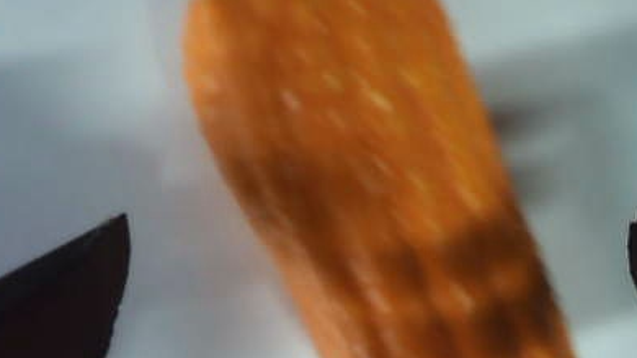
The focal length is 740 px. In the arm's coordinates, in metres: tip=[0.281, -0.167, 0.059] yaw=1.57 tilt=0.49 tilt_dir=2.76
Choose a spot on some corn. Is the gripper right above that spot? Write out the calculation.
Corn: at (371, 236)
Spot straight below the gripper: (382, 239)
Error right in the image ≈ -0.004 m
Error up in the image ≈ 0.001 m
Image right, in the arm's axes = (cos(yaw), sin(yaw)) = (cos(1.57), sin(1.57)) = (0.001, 1.000)
Image up, in the arm's axes = (-sin(yaw), cos(yaw)) = (-1.000, 0.001)
Move = error right · image right + error up · image up = -0.004 · (0.001, 1.000) + 0.001 · (-1.000, 0.001) = (-0.001, -0.004) m
New position = tip + move = (0.281, -0.167) + (-0.001, -0.004) = (0.280, -0.171) m
Length of the move = √((-0.001)² + (-0.004)²) = 0.004 m
Lined up (within 0.02 m)? 0.004 < 0.02, so yes
